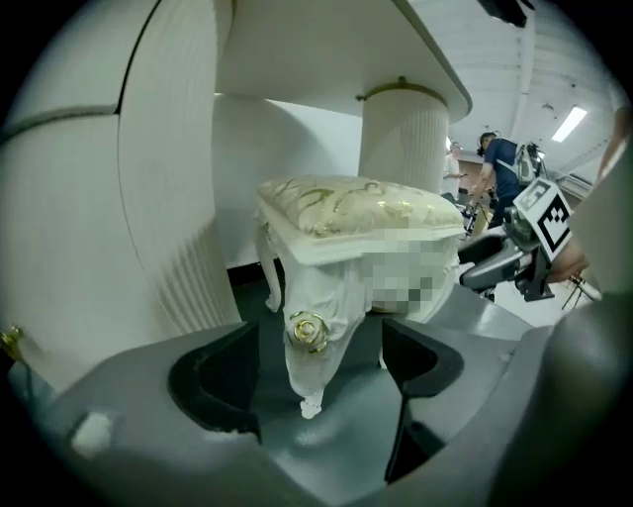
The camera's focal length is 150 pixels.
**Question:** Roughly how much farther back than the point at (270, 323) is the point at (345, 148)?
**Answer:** ~21.8 cm

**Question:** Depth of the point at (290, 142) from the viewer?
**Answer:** ~52.3 cm

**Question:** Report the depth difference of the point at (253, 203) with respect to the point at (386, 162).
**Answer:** ~18.5 cm

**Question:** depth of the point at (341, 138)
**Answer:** ~63.8 cm

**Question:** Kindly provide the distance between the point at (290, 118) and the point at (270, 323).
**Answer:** ~77.5 cm

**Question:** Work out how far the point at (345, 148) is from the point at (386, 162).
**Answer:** ~42.9 cm

